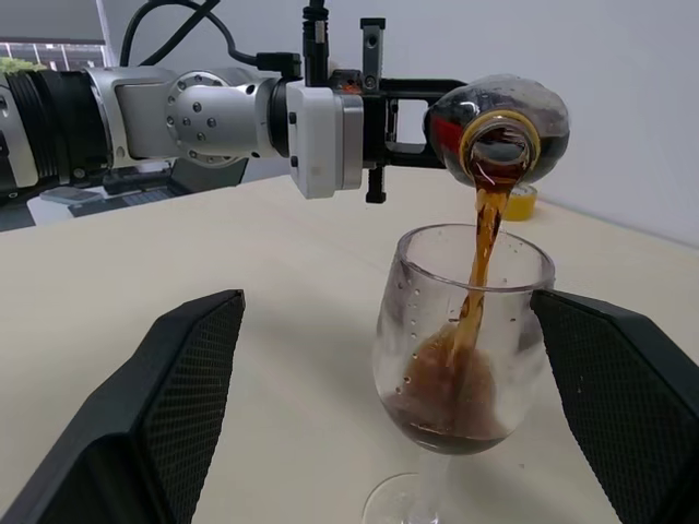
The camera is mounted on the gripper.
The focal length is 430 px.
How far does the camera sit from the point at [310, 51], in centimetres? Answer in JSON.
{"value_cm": 21.4}
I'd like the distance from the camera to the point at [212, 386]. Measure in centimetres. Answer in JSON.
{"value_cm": 7.9}
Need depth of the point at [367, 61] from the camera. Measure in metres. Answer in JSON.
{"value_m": 0.216}
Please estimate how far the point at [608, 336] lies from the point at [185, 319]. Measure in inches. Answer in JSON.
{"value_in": 2.9}
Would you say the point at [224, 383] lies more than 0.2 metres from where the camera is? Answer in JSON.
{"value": false}
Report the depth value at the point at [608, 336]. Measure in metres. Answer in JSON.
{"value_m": 0.074}
